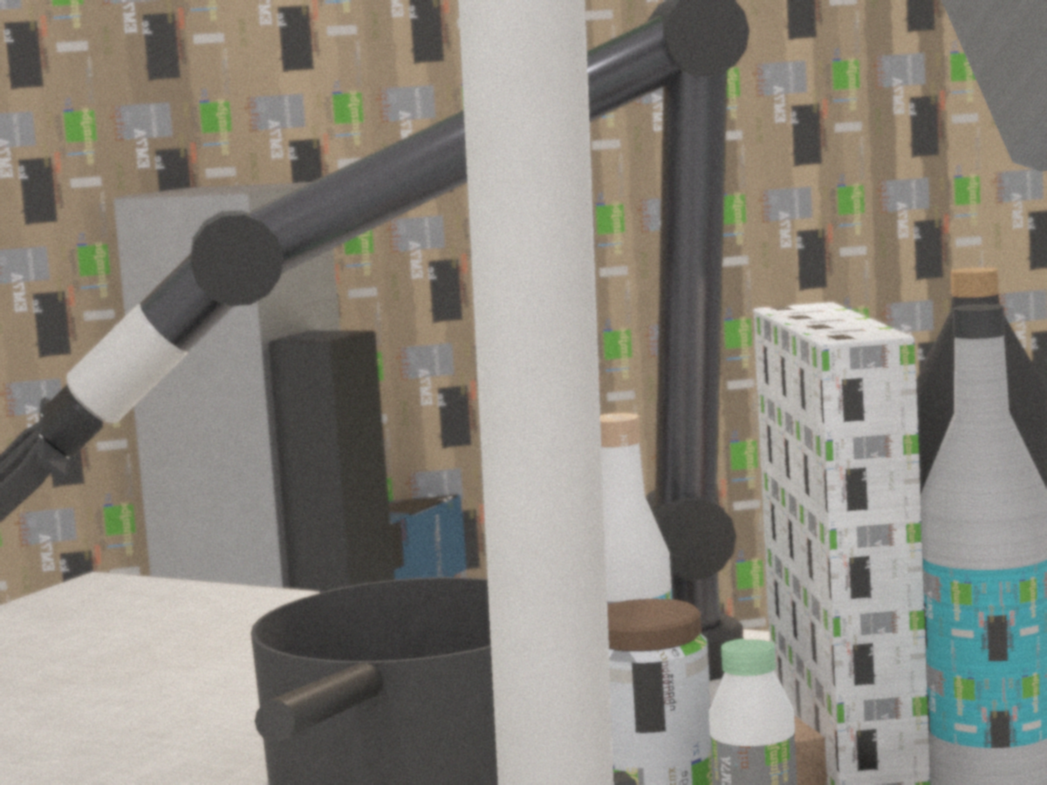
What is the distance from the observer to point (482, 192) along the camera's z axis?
78.4 cm

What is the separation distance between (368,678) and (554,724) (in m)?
0.33

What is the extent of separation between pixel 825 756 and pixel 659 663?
150 millimetres

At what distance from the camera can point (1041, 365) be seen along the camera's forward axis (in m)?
3.84

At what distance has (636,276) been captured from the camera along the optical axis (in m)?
3.65

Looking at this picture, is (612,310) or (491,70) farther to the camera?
(612,310)

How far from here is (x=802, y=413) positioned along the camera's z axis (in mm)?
1220

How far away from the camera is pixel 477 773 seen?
1.19m

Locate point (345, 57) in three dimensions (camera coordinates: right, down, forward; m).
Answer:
(-0.319, -0.602, 3.492)

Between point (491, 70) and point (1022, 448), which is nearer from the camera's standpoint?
point (491, 70)

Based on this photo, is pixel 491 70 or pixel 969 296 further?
pixel 969 296

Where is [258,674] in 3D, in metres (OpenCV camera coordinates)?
(-0.167, 0.178, 1.229)

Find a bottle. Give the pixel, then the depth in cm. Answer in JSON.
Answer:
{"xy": [984, 578], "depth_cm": 114.7}

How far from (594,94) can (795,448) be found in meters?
0.31

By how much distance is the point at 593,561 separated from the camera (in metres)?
0.82

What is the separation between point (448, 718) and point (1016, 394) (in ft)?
1.37

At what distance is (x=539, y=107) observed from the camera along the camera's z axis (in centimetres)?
76.7

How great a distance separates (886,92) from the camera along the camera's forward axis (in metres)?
3.70

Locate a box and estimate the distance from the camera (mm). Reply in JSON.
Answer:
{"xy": [845, 536], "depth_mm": 1173}
